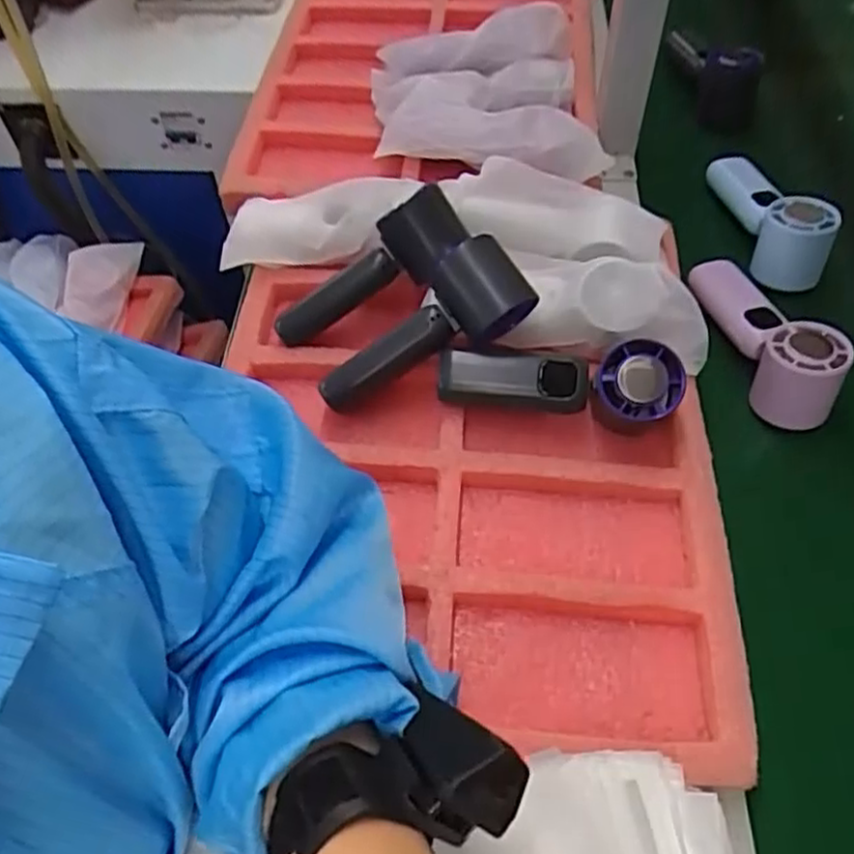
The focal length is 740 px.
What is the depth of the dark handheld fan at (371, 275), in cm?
53.3
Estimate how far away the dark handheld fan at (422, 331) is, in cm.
49.4
